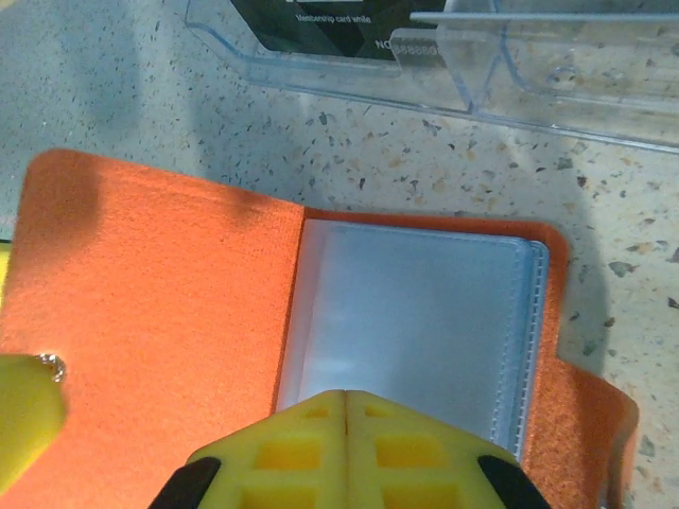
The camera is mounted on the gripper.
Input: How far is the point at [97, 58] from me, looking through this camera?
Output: 25.2 cm.
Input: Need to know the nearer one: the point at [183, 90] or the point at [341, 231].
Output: The point at [341, 231].
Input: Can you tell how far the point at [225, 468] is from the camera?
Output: 6.1 cm.
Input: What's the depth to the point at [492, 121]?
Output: 10.7 cm.
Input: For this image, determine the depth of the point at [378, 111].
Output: 12.8 cm.
